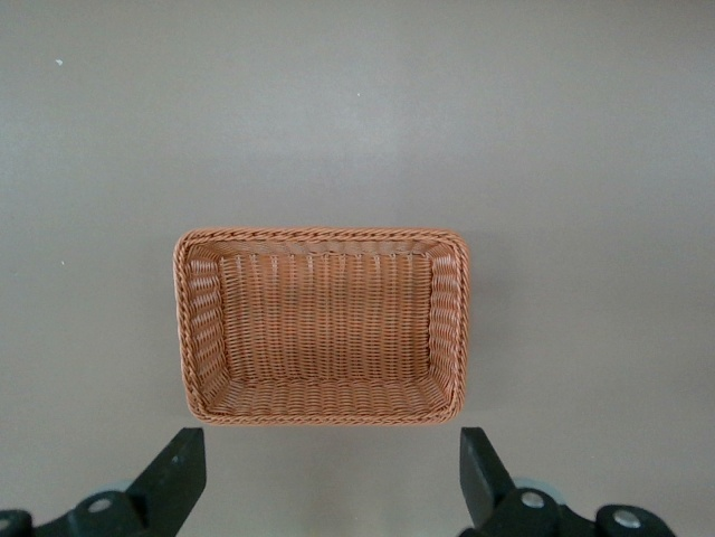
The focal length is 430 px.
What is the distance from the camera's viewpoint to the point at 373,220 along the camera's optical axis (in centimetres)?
55.1

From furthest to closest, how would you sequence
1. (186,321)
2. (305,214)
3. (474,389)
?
(474,389) → (305,214) → (186,321)

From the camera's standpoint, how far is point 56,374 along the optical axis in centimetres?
57.8

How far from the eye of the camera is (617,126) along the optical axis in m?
0.534

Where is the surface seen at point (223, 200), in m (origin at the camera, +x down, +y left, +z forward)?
(-0.091, 0.172, 0.544)

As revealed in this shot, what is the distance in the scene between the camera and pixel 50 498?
1.992 ft

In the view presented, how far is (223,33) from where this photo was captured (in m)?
0.511

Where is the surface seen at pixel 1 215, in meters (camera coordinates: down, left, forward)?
(-0.073, 0.454, 0.543)

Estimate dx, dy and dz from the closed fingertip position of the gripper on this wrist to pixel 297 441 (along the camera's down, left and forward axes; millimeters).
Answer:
(170, 77, 433)

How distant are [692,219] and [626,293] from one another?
124 millimetres

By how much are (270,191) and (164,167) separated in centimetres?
13.5

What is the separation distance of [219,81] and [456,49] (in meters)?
0.288

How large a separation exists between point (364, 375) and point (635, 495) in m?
0.430

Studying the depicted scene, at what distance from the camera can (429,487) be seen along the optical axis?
61.0cm

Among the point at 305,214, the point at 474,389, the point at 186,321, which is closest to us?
the point at 186,321

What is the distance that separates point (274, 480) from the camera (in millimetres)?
606

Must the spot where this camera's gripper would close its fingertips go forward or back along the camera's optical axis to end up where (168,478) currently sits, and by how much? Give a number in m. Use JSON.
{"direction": "back", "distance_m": 0.042}

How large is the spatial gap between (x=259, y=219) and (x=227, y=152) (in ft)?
0.297

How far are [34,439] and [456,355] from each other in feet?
1.920

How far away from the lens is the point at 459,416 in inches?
23.46

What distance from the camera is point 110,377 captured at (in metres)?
0.580

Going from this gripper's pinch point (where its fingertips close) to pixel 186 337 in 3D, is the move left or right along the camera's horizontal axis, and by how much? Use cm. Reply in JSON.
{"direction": "left", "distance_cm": 19.8}

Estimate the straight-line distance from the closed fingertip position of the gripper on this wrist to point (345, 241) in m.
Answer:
0.352

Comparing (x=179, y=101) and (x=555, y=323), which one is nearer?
(x=179, y=101)

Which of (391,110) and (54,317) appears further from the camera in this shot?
(54,317)

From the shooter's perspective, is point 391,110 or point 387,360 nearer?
point 391,110

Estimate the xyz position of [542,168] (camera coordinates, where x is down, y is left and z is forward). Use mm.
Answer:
(-132, -228, 542)
